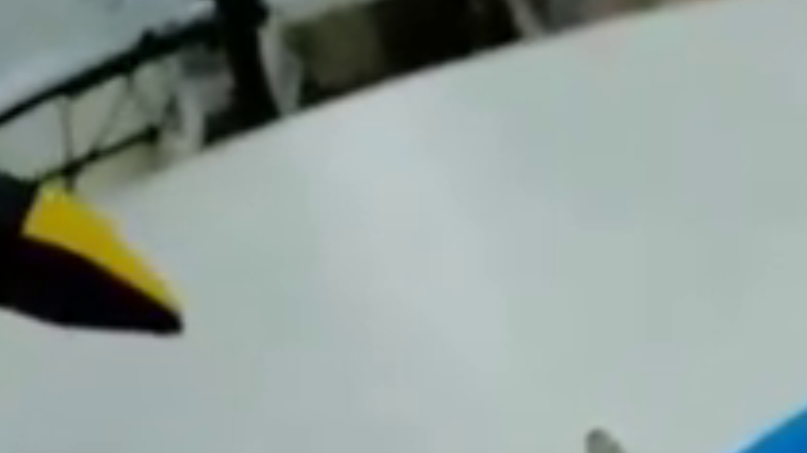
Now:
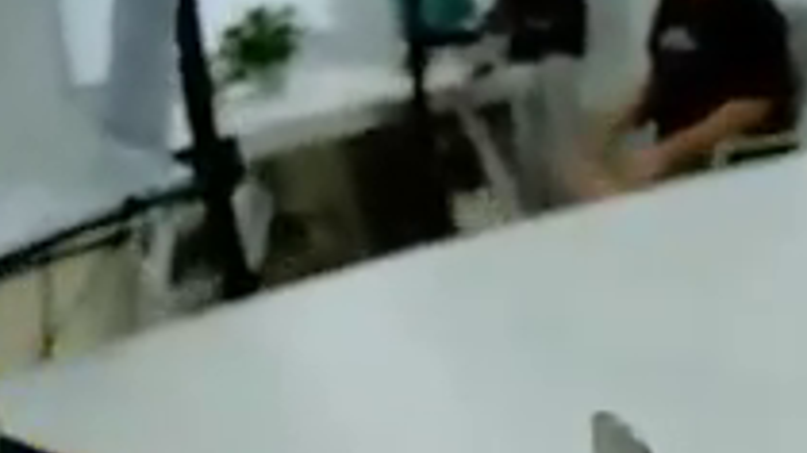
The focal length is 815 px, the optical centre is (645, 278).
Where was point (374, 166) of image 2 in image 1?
[405, 31]
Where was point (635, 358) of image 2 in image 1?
[684, 132]
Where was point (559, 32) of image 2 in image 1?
out of view
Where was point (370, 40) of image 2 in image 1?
out of view
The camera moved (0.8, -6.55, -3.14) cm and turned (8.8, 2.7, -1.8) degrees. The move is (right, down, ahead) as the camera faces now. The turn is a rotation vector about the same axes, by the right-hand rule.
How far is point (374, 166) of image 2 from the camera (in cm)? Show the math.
Same point in image 1: (405, 31)
Lens distortion: too large to triangulate
Depth by eye ≈ 278.8 cm
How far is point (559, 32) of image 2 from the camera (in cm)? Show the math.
Same point in image 1: out of view, so can't triangulate
Depth by eye ≈ 239.9 cm
